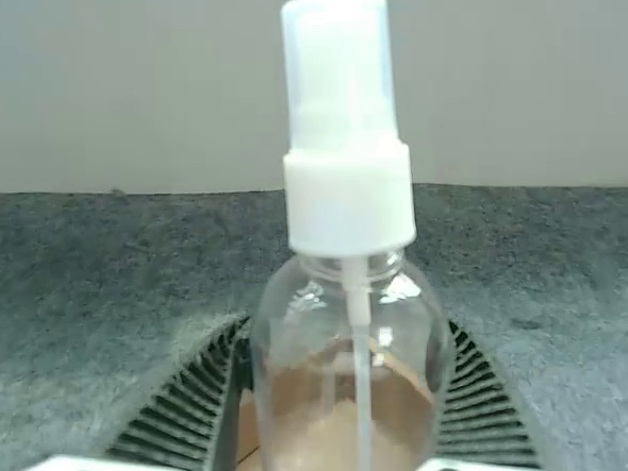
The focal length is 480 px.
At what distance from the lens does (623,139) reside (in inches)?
14.58

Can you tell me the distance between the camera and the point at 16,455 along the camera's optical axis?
8.25 inches

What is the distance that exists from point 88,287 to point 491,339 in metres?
0.234

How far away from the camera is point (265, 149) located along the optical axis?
338 millimetres

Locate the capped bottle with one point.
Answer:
(341, 296)

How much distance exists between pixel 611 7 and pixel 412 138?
146mm

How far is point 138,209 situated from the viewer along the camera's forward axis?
33.3 cm

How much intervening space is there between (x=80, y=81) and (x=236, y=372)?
0.832 ft

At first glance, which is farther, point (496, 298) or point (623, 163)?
point (623, 163)

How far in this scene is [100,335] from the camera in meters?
0.258

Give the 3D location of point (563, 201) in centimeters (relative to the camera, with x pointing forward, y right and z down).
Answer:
(38.1, 19.9, -2.7)

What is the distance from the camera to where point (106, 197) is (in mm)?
341

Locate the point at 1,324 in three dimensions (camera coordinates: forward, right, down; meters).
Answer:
(0.259, -0.166, 0.048)

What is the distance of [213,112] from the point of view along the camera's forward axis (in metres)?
0.315

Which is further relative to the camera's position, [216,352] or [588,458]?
[588,458]

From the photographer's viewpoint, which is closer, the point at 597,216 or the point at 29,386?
the point at 29,386

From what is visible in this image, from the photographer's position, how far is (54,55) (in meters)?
0.279

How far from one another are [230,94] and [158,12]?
0.061m
